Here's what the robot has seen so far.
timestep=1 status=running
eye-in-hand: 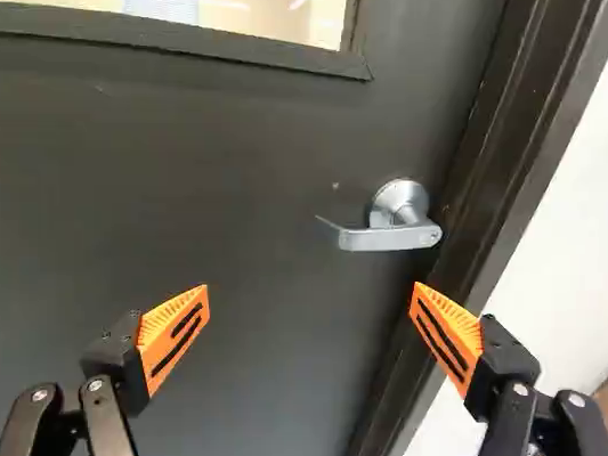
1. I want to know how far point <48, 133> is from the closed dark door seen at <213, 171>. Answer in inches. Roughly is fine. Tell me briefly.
Around 6 in.
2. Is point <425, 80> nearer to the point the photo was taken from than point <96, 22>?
no
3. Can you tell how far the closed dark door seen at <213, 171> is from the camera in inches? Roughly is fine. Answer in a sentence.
Its depth is about 11 in.
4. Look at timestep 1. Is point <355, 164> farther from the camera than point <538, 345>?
no
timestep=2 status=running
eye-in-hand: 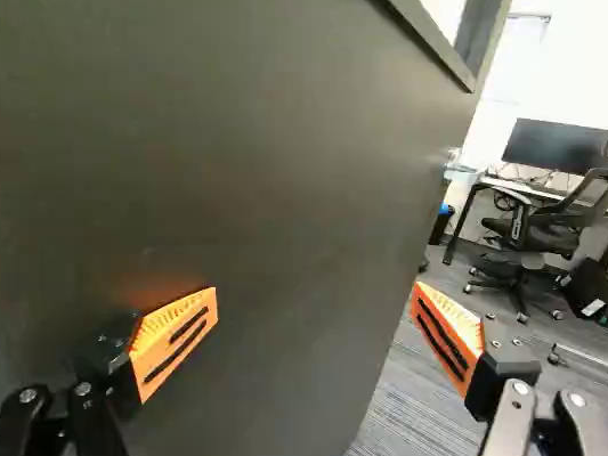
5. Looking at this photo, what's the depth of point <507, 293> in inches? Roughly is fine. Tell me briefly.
Roughly 84 in.
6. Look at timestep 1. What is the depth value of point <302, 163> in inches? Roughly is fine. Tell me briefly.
Around 12 in.
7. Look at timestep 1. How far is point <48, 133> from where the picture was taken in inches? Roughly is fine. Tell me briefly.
Looks like 10 in.
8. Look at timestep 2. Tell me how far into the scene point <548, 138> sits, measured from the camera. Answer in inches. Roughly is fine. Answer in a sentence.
Its depth is about 81 in.
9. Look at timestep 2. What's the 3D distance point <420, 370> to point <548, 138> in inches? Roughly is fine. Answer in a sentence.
They're about 81 in apart.
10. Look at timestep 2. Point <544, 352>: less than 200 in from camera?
yes
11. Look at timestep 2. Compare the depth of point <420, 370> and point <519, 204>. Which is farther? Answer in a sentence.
That's point <519, 204>.
